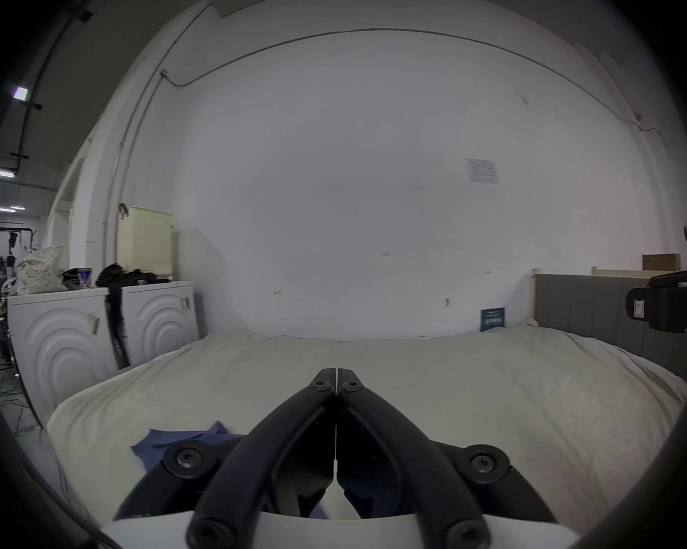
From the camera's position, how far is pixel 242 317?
50.83 inches

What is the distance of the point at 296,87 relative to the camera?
47.53 inches

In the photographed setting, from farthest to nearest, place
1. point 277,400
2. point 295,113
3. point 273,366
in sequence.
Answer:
point 295,113 → point 273,366 → point 277,400

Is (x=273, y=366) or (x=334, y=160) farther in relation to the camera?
(x=334, y=160)

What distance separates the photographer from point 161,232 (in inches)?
44.73

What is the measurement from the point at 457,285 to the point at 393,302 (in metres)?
0.379

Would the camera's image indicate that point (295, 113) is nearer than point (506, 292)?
No

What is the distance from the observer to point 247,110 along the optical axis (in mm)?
1267

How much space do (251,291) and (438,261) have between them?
44.77 inches

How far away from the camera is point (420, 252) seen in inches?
44.81

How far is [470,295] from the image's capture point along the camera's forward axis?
1101mm

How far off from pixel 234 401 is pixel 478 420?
2.135 ft

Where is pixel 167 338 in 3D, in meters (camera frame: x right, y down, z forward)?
(-1.011, 0.373, 0.932)

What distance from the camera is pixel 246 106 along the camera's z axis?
1.267m

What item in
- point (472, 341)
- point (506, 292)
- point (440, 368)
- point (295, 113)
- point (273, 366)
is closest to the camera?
point (440, 368)

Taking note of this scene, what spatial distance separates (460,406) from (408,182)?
3.691ft

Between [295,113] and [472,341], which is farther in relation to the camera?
[295,113]

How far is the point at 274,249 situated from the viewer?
125.2cm

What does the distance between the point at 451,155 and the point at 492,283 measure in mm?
815

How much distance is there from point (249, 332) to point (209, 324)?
0.353 meters

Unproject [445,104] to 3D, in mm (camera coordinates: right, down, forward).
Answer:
(717, -1181, 1078)

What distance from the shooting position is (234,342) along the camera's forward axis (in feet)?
3.352

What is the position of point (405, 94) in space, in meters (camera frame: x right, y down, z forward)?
(0.435, -1.247, 1.112)
